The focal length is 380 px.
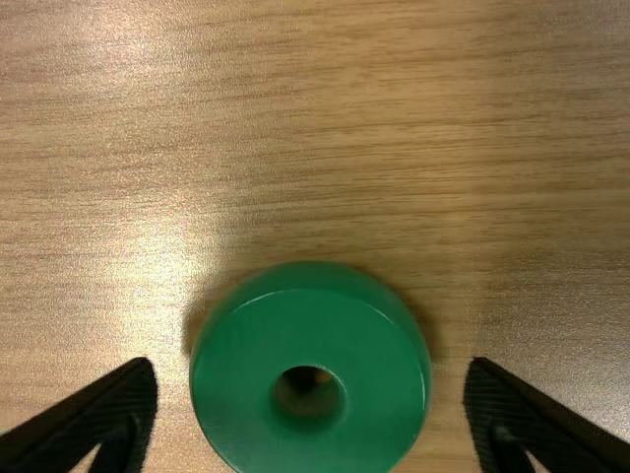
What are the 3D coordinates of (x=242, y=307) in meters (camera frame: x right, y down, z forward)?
(-0.014, 0.015, 0.083)

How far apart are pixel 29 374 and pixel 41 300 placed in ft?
0.082

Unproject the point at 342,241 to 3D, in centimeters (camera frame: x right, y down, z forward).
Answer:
(0.9, 0.1, 9.9)

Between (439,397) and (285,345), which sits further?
(439,397)

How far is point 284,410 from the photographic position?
0.090 metres

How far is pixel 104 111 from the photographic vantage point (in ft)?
0.316

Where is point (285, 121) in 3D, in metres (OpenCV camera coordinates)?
(-0.006, -0.029, 0.094)

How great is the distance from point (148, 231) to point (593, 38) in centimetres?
11.8

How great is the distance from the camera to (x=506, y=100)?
9.0 centimetres

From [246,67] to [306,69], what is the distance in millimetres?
15

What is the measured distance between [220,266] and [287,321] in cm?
2.9

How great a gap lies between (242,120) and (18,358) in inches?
3.80

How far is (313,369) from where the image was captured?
95 millimetres

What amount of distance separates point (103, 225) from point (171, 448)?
70 millimetres

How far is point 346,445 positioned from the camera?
0.088m

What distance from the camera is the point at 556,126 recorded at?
0.298ft

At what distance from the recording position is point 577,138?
0.298 feet

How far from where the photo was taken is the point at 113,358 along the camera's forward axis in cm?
11.0

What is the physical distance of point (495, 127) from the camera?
0.092m
